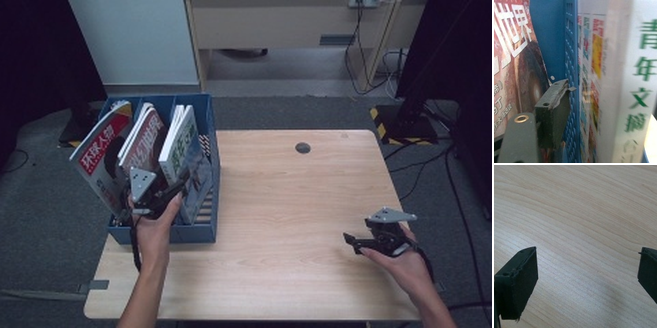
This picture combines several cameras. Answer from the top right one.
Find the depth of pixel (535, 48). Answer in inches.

Approximately 7.8 in.

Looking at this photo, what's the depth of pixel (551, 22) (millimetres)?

Approximately 220 mm.

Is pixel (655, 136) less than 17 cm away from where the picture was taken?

No.

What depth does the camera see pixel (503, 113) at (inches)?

Approximately 4.0 in.

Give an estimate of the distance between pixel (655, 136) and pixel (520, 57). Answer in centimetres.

Approximately 32.8 cm.

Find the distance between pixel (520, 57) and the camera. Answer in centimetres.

Approximately 13.9 cm.

